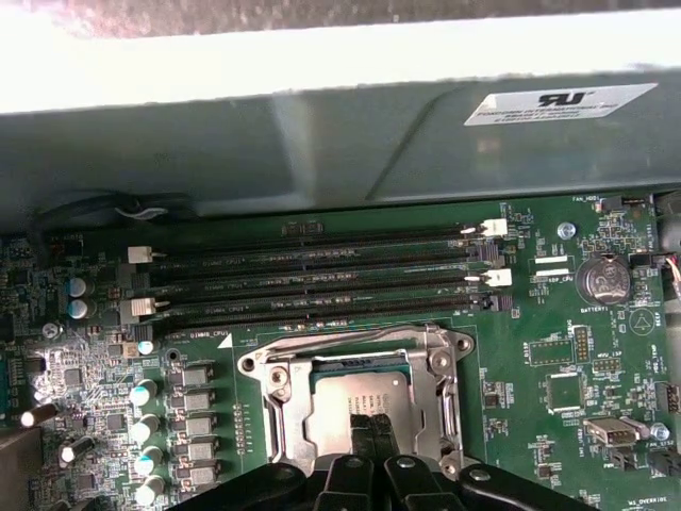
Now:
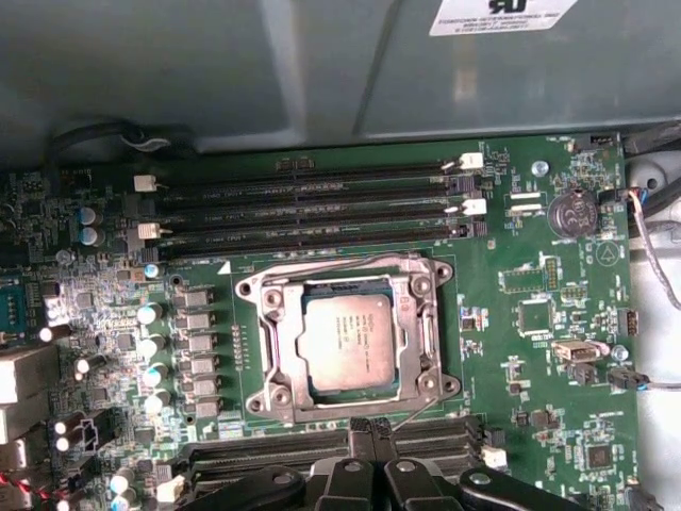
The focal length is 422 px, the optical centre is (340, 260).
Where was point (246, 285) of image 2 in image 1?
[249, 361]
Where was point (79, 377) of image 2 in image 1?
[63, 464]
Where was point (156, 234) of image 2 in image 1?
[151, 310]
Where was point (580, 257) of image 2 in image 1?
[612, 325]
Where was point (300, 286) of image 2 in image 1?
[308, 363]
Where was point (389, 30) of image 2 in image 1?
[419, 121]
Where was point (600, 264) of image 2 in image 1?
[634, 333]
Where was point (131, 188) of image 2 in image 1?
[125, 258]
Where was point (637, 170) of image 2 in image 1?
[668, 228]
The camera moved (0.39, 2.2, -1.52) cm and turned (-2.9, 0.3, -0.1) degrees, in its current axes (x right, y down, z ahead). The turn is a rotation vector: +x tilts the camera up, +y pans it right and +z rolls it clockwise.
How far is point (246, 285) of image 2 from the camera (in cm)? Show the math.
In image 1: (249, 361)
Lens distortion: small
With the camera's turn undone = (249, 361) rotated by (2.9, -0.3, 0.1) degrees = (248, 339)
Disparity in y = 339 - 285 = 54 px
Pixels from centre = 339 - 260 = 79 px
Depth = (focal length * move down - pixels from centre * move ahead) / disparity = (422 * 2.2 - 79 * (-1.52)) / 54 = (928.4 - (-120.08)) / 54 = 1048.48 / 54 = 19.4 cm
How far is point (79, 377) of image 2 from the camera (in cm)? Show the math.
In image 1: (63, 464)
Lens distortion: small
With the camera's turn undone = (63, 464) rotated by (2.9, -0.3, 0.1) degrees = (66, 438)
Disparity in y = 438 - 377 = 61 px
Pixels from centre = 438 - 260 = 178 px
Depth = (focal length * move down - pixels from centre * move ahead) / disparity = (422 * 2.2 - 178 * (-1.52)) / 61 = (928.4 - (-270.56)) / 61 = 1198.96 / 61 = 19.7 cm
